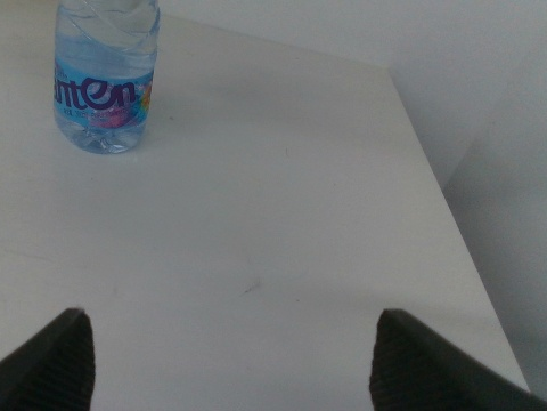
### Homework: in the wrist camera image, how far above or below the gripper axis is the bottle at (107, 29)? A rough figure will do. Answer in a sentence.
From the hand camera's perspective, the bottle at (107, 29) is offset from the gripper centerline by 62 mm up.

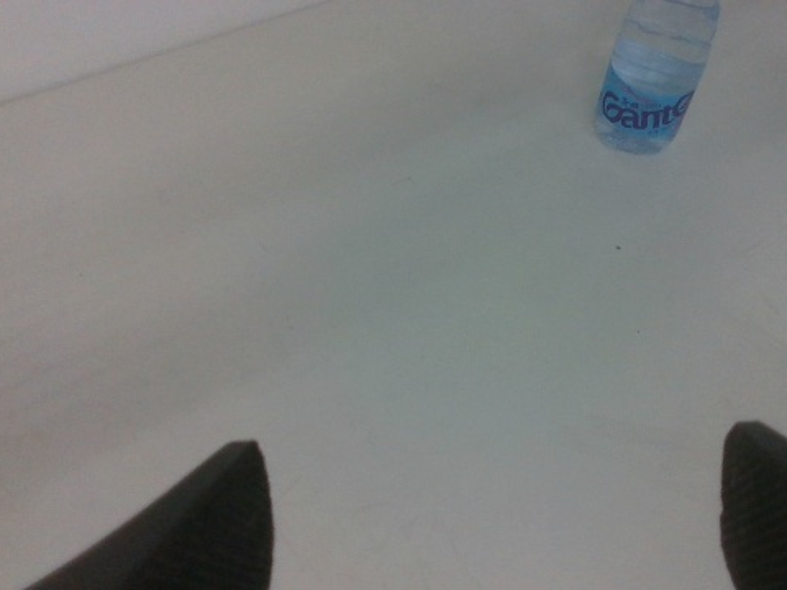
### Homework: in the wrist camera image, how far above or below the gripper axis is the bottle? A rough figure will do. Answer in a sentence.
From the hand camera's perspective, the bottle is offset from the gripper centerline by 43 mm up.

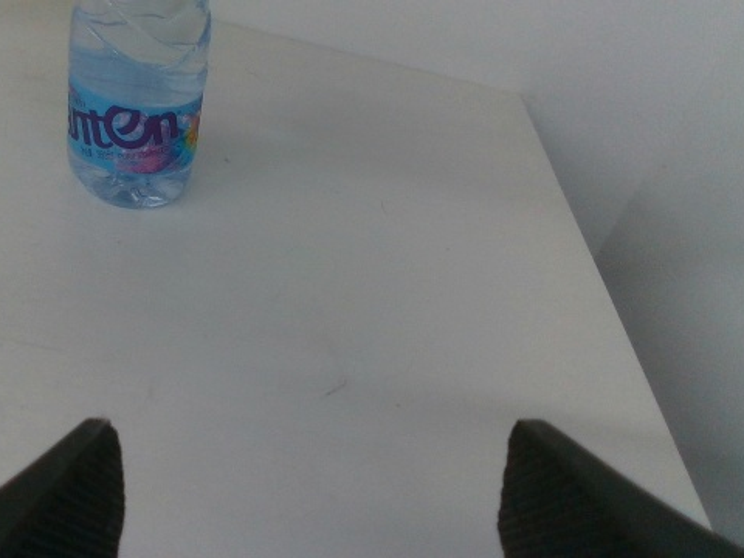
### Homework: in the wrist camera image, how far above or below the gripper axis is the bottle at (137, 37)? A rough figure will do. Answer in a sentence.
From the hand camera's perspective, the bottle at (137, 37) is offset from the gripper centerline by 62 mm up.

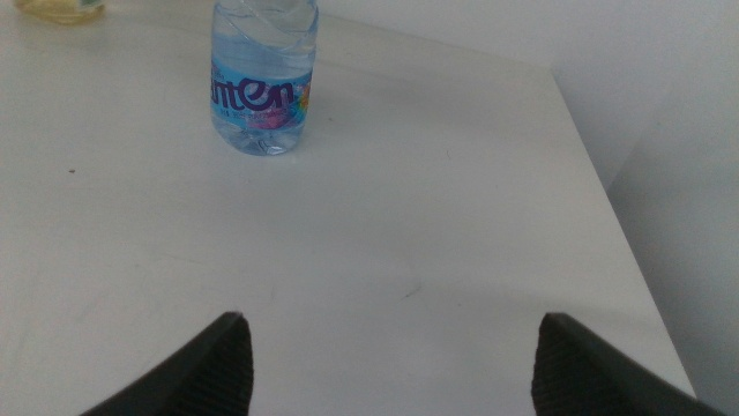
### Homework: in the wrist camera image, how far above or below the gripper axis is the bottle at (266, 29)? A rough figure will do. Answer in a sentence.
From the hand camera's perspective, the bottle at (266, 29) is offset from the gripper centerline by 62 mm up.

